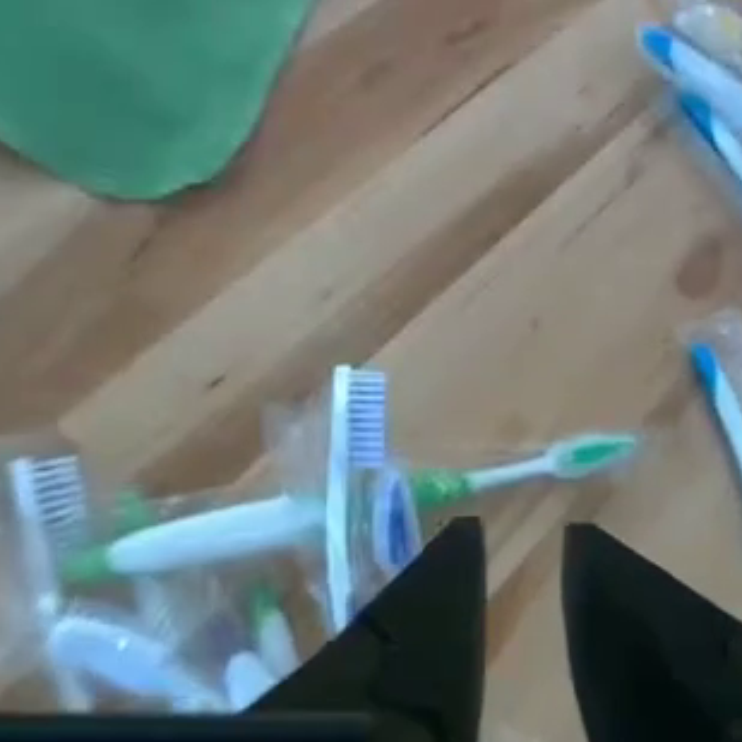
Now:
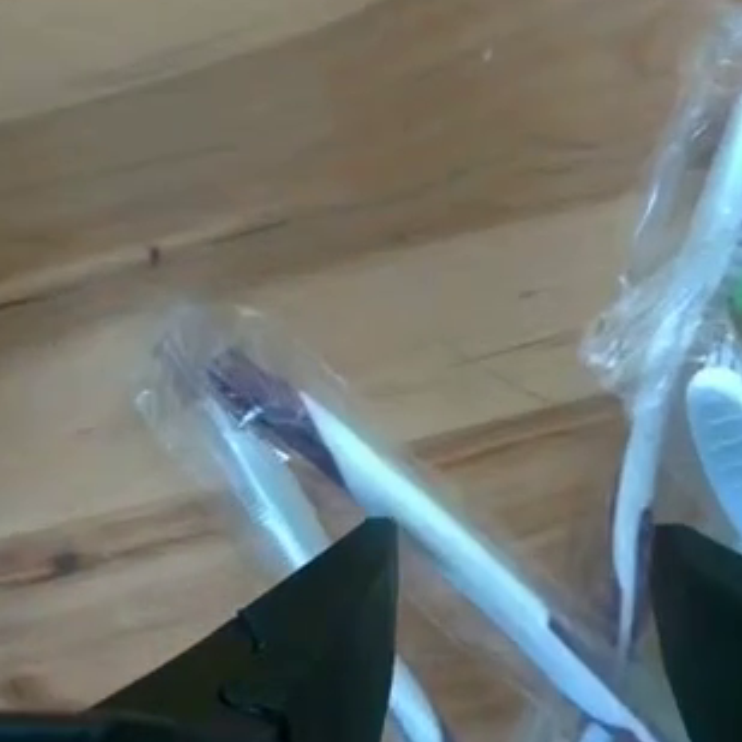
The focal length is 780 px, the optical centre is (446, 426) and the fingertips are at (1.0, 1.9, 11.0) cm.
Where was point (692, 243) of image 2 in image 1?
[26, 562]
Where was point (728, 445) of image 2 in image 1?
[93, 648]
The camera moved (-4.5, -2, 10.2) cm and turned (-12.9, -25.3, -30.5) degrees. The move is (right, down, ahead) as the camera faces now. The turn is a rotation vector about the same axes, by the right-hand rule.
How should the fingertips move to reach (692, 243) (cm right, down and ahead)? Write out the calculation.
Same point in image 1: (26, 562)
Lens distortion: small
With the camera's turn undone = (26, 562) rotated by (12.9, 25.3, 30.5) degrees = (425, 263)
Disparity in x = 425 - 692 = -267 px
Pixels from centre = 425 - 446 = -21 px
Depth = (focal length * move right - pixels from centre * move ahead) / disparity = (780 * (-4.5) - (-21) * 10.2) / (-267) = (-3510 - (-214.2)) / (-267) = -3295.8 / (-267) = 12.3 cm
Right of the camera = (x - centre x) * depth / focal length = (692 - 446) * 12.3 / 780 = 3.9 cm
Down from the camera = (y - centre y) * depth / focal length = (243 - 426) * 12.3 / 780 = -2.9 cm
Offset = (right, down, depth) - fingertips = (3.9, -2.9, 12.3) - (1.0, 1.9, 11.0) = (2.9, -4.8, 1.3) cm
Between the fingers? no
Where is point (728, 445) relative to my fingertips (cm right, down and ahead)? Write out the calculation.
Same point in image 1: (93, 648)
Lens distortion: small
With the camera's turn undone = (93, 648) rotated by (12.9, 25.3, 30.5) degrees = (437, 360)
Disparity in x = 437 - 728 = -291 px
Pixels from centre = 437 - 446 = -9 px
Depth = (focal length * move right - pixels from centre * move ahead) / disparity = (780 * (-4.5) - (-9) * 10.2) / (-291) = (-3510 - (-91.8)) / (-291) = -3418.2 / (-291) = 11.7 cm
Right of the camera = (x - centre x) * depth / focal length = (728 - 446) * 11.7 / 780 = 4.2 cm
Down from the camera = (y - centre y) * depth / focal length = (445 - 426) * 11.7 / 780 = 0.3 cm
Offset = (right, down, depth) - fingertips = (4.2, 0.3, 11.7) - (1.0, 1.9, 11.0) = (3.2, -1.6, 0.7) cm
Between the fingers? maybe
